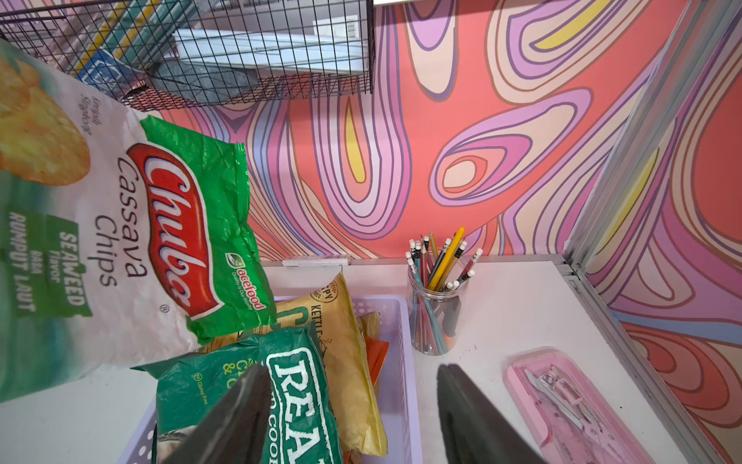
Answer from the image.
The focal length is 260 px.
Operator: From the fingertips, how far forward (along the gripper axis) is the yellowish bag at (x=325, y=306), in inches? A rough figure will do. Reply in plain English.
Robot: Only counting the approach direction, the yellowish bag at (x=325, y=306) is forward of the fingertip plane by 8 in.
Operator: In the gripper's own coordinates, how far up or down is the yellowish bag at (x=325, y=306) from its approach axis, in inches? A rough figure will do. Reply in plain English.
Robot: The up/down offset of the yellowish bag at (x=325, y=306) from the tool axis, in the tool frame, is 6 in down.
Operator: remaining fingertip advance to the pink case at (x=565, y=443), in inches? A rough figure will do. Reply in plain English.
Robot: Moving straight along its axis, the tool tip reaches the level of the pink case at (x=565, y=443) after 5 in.
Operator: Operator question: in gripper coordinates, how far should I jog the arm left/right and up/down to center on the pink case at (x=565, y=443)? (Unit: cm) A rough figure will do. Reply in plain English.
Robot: The in-plane displacement from the gripper axis to the pink case at (x=565, y=443) amounts to 26 cm to the right and 28 cm down.
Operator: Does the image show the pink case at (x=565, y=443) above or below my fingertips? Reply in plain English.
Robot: In the image, the pink case at (x=565, y=443) is below the fingertips.
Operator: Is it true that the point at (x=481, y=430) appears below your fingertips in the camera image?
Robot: Yes.
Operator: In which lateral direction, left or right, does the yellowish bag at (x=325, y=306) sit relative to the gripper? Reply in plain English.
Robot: With the gripper as reference, the yellowish bag at (x=325, y=306) sits to the left.
